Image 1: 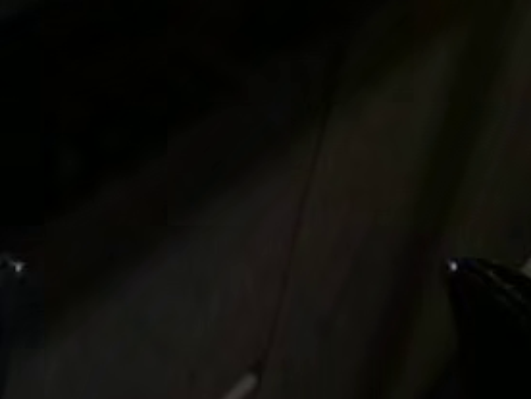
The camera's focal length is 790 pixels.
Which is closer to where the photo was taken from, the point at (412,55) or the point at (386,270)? The point at (412,55)
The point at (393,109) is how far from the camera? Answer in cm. Approximately 38.0 cm
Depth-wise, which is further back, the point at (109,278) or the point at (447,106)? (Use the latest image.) The point at (447,106)
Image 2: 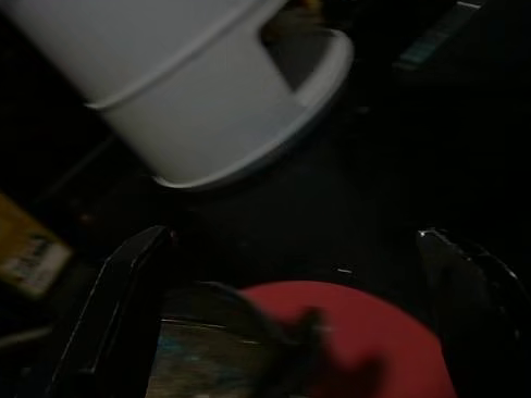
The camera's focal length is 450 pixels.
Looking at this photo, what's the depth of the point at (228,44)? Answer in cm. Approximately 31.5 cm
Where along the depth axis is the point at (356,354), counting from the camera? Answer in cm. Approximately 18.0 cm
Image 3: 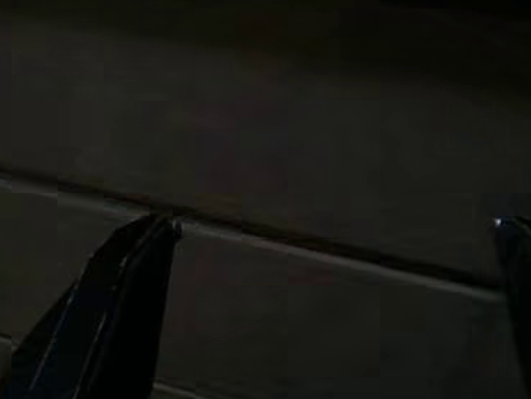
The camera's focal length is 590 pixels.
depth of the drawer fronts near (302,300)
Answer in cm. Approximately 36.5 cm
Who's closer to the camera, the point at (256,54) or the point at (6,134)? The point at (256,54)
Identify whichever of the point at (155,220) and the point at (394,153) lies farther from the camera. The point at (394,153)
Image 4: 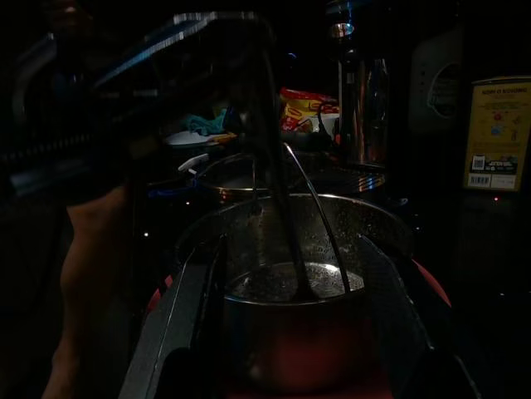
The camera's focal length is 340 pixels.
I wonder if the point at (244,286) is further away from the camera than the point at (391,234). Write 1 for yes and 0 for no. 1
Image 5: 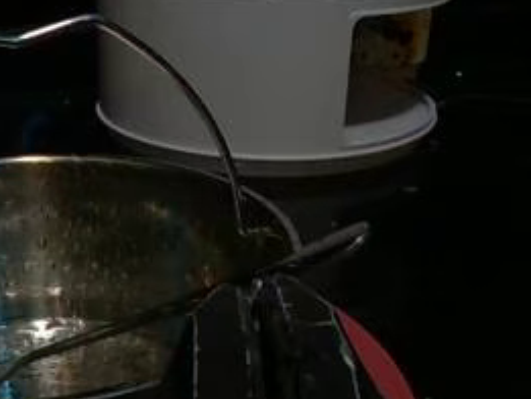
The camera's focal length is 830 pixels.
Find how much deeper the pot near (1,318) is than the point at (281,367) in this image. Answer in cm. Approximately 19.1 cm
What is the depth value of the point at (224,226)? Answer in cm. Approximately 25.1 cm
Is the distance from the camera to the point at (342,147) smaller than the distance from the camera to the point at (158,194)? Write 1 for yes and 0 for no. 0
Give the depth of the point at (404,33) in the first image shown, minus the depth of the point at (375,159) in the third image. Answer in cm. 6.8 cm
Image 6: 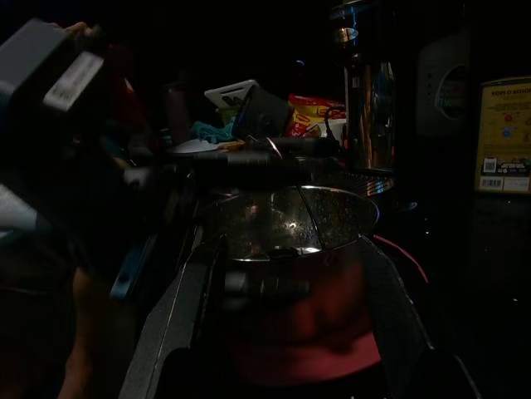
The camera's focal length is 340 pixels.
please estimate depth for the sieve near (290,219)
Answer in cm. Approximately 30.3 cm
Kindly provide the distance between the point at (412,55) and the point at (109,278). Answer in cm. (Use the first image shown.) Approximately 19.5 cm
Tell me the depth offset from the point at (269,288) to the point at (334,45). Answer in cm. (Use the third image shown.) Approximately -12.4 cm
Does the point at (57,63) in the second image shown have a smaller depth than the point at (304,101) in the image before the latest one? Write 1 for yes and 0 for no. 1
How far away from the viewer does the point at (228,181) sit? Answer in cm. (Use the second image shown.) Approximately 37.2 cm
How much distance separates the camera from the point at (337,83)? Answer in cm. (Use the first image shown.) Approximately 31.2 cm
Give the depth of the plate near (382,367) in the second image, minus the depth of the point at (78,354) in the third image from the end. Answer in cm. -58.2 cm
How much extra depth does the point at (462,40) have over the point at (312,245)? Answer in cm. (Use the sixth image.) Approximately 9.8 cm
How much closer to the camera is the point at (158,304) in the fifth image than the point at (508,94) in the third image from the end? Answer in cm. 13.7 cm
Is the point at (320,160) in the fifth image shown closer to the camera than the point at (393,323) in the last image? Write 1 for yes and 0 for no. 0
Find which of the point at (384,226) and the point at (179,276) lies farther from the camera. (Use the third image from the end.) The point at (384,226)
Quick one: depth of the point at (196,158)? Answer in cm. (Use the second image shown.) Approximately 36.4 cm
